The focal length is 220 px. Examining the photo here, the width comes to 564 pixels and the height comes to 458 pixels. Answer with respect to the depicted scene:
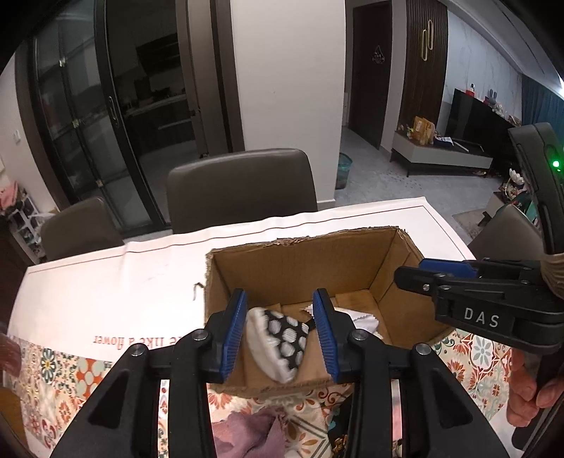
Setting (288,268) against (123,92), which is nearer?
(288,268)

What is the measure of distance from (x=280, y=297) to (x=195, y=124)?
1349 mm

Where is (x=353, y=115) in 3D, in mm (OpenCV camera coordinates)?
(1133, -1913, 2817)

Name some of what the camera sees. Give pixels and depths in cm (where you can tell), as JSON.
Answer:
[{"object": "black-and-white spotted cloth", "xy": [278, 339], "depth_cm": 24.5}, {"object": "open cardboard box", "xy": [303, 260], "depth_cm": 25.9}, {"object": "purple cloth", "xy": [246, 433]}]

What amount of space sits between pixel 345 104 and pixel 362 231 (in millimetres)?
3434

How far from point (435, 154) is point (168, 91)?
3.65 metres

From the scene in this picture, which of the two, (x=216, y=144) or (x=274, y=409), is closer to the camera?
(x=274, y=409)

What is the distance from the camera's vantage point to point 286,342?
0.820 feet

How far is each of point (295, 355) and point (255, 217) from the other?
1.200 feet

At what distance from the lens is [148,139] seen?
2534 millimetres

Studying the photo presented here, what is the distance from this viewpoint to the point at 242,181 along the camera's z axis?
0.51 meters

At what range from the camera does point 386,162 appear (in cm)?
219.6

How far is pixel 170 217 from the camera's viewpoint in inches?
19.95

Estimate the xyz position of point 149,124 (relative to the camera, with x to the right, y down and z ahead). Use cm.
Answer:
(-186.1, -165.3, 238.2)

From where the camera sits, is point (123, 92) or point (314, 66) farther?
point (123, 92)

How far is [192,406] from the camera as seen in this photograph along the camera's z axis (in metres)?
0.05

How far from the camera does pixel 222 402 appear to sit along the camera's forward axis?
23.2 cm

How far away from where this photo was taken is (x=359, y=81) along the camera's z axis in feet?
7.72
